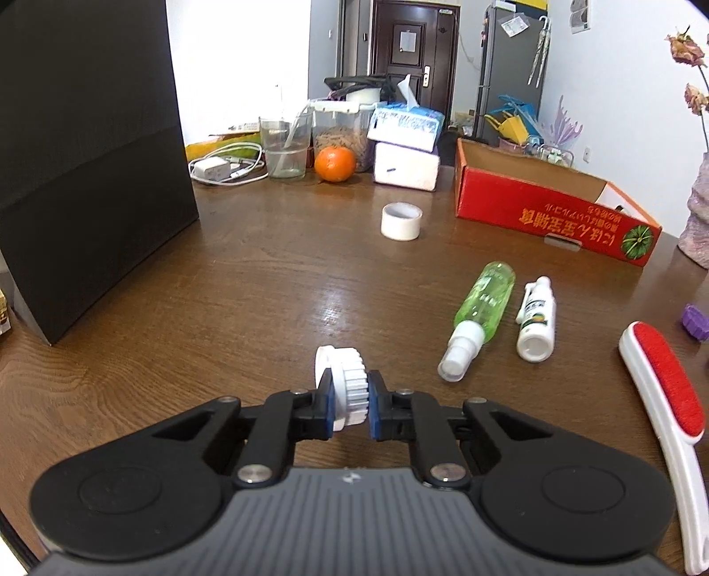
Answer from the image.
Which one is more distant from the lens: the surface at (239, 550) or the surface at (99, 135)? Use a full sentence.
Between the surface at (99, 135) and the surface at (239, 550), the one that lies farther from the camera is the surface at (99, 135).
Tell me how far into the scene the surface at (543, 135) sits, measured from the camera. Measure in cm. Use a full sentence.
In camera coordinates, the surface at (543, 135) has a depth of 189.2 centimetres.
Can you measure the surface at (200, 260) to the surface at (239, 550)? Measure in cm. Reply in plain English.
Straight-line distance, the surface at (200, 260) to the surface at (239, 550): 31.5 centimetres.
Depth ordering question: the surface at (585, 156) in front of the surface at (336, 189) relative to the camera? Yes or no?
no
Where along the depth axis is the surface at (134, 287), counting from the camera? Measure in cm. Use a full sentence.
Along the camera's viewing axis, the surface at (134, 287) is 27.2 centimetres out.
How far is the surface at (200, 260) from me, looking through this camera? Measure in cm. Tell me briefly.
The depth of the surface at (200, 260) is 31.1 centimetres.
